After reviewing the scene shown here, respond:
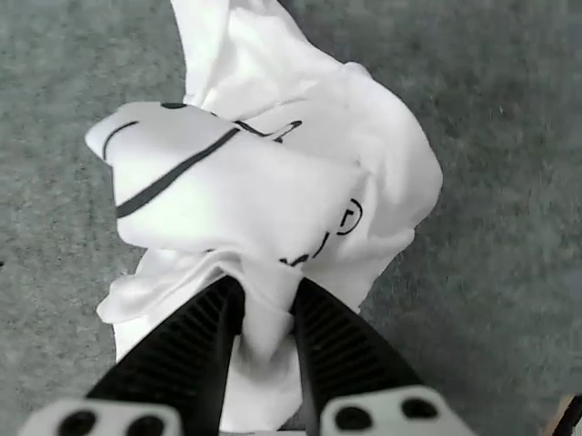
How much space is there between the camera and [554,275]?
10.00 inches

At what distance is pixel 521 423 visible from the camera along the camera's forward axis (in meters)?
0.260

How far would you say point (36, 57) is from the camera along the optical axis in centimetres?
25.3

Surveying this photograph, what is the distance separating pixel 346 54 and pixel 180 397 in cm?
21.8

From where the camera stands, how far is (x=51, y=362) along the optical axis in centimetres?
26.9

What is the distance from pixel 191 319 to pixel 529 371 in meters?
0.248

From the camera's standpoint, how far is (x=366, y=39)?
0.803ft

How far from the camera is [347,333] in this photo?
98 mm

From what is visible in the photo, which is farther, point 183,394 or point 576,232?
point 576,232

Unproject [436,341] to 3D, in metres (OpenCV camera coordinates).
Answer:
(0.098, 0.080, 0.260)

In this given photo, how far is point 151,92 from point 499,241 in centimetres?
23.1

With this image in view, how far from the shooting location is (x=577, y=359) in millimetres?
257

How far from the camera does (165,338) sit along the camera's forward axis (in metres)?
0.096

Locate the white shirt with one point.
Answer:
(274,182)

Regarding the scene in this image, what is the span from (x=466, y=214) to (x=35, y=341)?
284 mm

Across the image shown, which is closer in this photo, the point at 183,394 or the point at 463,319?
the point at 183,394

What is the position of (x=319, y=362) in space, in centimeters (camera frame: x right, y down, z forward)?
(0.9, 3.3, 9.1)
